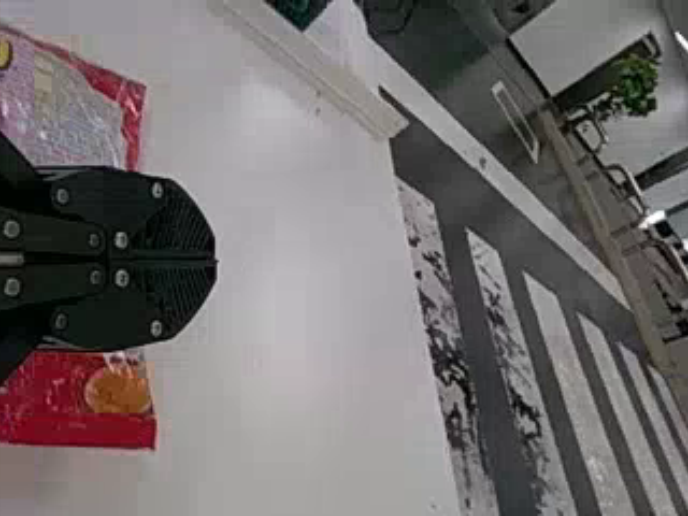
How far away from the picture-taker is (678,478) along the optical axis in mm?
3732

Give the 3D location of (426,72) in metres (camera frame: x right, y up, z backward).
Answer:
(0.724, 1.623, -4.029)

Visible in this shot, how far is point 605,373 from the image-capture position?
3.62m

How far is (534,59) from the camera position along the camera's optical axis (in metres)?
9.51

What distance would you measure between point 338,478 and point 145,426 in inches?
6.49

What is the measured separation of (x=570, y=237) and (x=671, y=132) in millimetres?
7662

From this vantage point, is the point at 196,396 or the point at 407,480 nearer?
the point at 196,396

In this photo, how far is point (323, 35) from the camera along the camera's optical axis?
0.73 m

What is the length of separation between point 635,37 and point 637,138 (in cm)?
240.2

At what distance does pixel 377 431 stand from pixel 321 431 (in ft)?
0.20

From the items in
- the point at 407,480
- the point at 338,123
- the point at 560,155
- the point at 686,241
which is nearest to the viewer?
the point at 407,480

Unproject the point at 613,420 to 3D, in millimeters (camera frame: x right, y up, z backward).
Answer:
(1934, -1164, -3262)

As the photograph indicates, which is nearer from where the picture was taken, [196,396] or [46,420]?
[46,420]

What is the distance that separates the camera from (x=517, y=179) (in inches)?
178.93

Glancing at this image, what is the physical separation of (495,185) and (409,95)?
1.11 metres

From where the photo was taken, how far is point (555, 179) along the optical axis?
20.537ft

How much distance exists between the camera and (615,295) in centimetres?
540.7

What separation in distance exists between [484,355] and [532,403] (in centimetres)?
43.0

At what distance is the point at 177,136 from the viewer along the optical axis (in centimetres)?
37.8

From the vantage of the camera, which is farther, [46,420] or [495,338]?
[495,338]

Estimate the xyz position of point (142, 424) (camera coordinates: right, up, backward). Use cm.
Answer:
(-9.3, -7.7, -21.9)

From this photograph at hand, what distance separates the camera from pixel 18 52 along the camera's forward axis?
0.833 ft

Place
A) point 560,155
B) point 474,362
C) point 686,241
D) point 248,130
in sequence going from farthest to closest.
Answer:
point 686,241 > point 560,155 > point 474,362 > point 248,130
